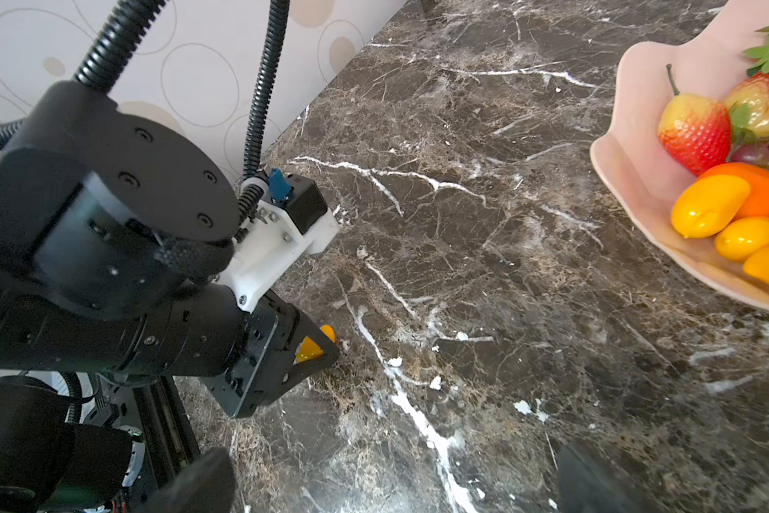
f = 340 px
is the pale pink fruit bowl at (641, 173) left of the jaws -> no
is the small oval yellow fruit at (752, 233) left of the jaws -> no
Along the gripper's forward direction, how far do the fingertips have left to the small oval yellow fruit at (752, 233) in cm? No need to be exact. -> roughly 11 centimetres
